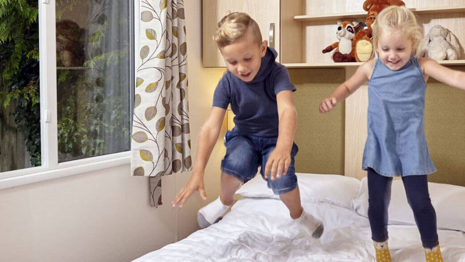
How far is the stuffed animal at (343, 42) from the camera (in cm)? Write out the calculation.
Edge pixels: (347, 20), (337, 62)
Actual span ≈ 25.3 cm
Span in the image = √((347 − 337)² + (62 − 20)²) = 43 px
Focal length ≈ 480 px
Depth = focal length × actual span / span in the image = 480 × 25.3 / 43 = 282.4 cm
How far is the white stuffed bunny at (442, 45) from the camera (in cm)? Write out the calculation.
Edge pixels: (423, 48), (462, 48)
Actual span ≈ 20.8 cm
Span in the image = 462 − 423 = 39 px
Depth = focal length × actual span / span in the image = 480 × 20.8 / 39 = 256.0 cm
